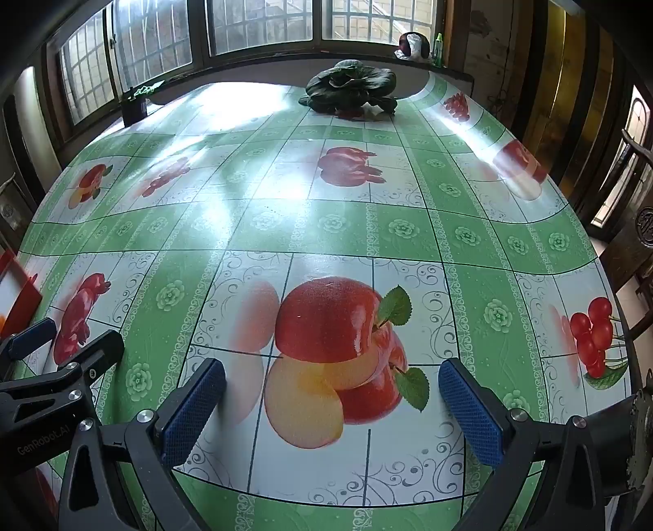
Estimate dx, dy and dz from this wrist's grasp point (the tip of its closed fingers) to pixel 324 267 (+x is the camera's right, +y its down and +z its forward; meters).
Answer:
(-0.004, -0.050, 0.021)

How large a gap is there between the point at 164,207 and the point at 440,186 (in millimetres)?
268

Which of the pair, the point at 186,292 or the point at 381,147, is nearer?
the point at 186,292

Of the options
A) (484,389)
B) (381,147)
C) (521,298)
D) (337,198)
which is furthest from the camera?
(381,147)

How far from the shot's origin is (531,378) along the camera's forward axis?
103 mm

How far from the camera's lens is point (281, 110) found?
36.7cm

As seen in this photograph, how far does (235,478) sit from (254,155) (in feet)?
0.947

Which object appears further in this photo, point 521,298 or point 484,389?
point 521,298

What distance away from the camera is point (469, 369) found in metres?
0.111

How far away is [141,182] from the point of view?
0.777 feet

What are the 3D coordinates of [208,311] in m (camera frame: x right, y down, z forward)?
(-0.069, 0.012, 0.132)

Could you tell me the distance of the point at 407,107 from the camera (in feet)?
1.249

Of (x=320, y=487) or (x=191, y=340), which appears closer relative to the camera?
(x=320, y=487)

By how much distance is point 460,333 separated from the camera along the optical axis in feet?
0.404

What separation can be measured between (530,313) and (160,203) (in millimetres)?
328

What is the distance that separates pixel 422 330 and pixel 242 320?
3.78 inches

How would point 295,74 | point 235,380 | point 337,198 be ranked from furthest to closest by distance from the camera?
point 295,74
point 337,198
point 235,380

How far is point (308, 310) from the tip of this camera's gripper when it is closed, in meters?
0.029

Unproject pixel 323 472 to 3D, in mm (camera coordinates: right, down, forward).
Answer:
(-2, 77, 87)

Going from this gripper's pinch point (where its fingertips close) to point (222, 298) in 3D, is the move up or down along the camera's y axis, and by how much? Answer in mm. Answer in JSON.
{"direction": "up", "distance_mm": 32}

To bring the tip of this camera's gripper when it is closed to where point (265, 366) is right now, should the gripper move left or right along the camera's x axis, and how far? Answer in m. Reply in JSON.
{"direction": "left", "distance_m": 0.031}

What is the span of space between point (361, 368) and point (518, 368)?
92 millimetres

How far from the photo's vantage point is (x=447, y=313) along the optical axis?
0.131m

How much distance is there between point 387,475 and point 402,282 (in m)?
0.105

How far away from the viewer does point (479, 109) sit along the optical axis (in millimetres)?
243

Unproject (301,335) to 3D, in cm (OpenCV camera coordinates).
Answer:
(-1.4, 2.2, 12.5)

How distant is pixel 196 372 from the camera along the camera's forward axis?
91 mm
